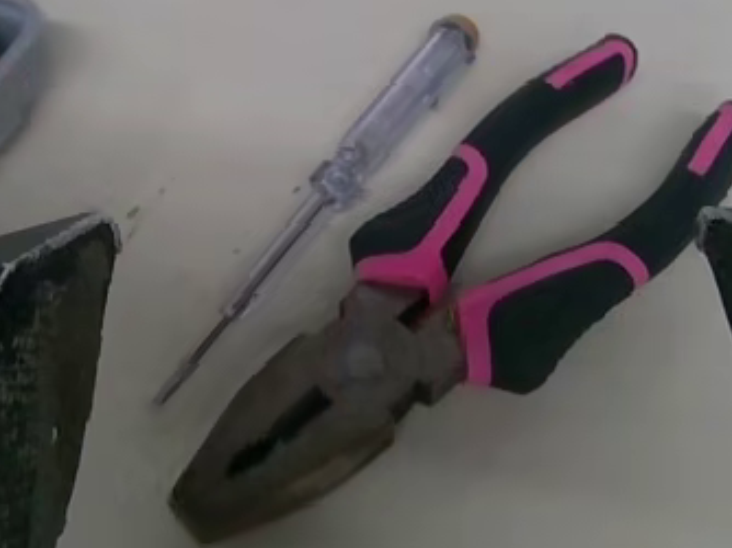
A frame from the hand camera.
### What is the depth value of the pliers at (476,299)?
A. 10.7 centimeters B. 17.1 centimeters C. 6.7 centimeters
B. 17.1 centimeters

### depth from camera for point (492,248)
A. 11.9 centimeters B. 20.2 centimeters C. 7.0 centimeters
B. 20.2 centimeters

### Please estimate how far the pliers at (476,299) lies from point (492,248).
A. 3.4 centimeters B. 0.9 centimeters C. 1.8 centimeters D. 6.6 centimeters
A. 3.4 centimeters

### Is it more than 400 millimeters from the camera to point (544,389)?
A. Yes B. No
B. No

